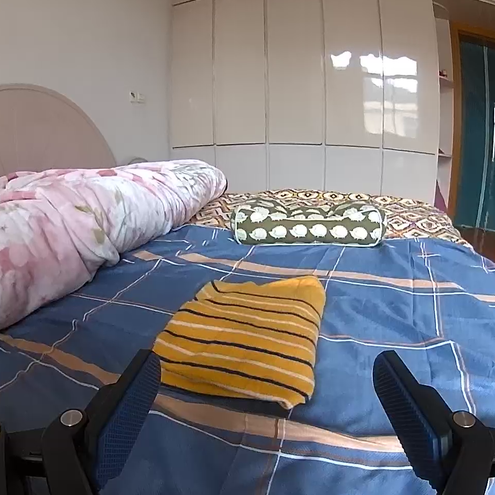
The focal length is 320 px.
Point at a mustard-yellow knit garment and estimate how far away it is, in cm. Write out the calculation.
Location: (241, 340)
Edges: (166, 325), (316, 344)
Apparent span = √((316 - 166)² + (344 - 325)²) = 151 px
Physical span ≈ 20.5 cm
Distance = focal length · physical span / apparent span = 320 · 20.5 / 151 = 43.4 cm
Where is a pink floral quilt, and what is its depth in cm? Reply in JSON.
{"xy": [16, 243], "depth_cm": 45.5}
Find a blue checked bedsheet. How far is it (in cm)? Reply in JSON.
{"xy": [221, 488], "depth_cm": 24.1}
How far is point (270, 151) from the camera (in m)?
2.251
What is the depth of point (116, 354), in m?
0.424
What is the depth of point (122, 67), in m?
1.676
